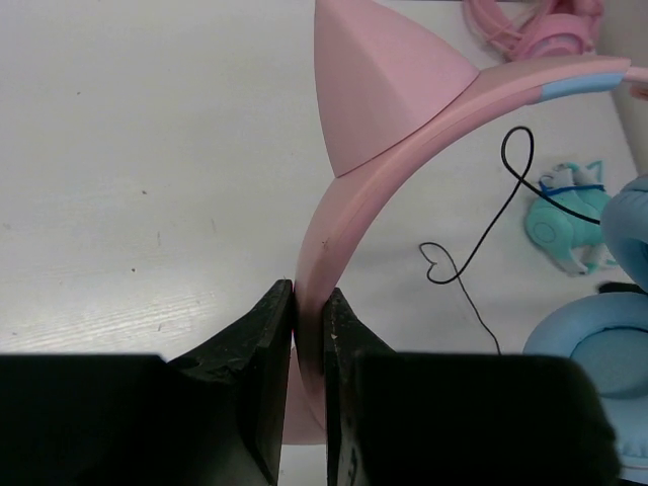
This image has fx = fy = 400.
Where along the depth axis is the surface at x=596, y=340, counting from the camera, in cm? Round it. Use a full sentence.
From where the picture was taken, the surface at x=596, y=340 is about 19 centimetres away.
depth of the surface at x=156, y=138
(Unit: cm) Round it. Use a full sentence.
Relative to the camera, the surface at x=156, y=138 sits at a depth of 48 centimetres.
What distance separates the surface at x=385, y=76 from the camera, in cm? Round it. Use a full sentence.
Relative to the camera, the surface at x=385, y=76 sits at a depth of 11 centimetres.
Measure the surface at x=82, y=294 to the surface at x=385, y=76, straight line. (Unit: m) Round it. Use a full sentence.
The distance from the surface at x=82, y=294 to the surface at x=385, y=76 is 0.44 metres.
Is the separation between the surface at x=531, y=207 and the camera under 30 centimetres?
No.
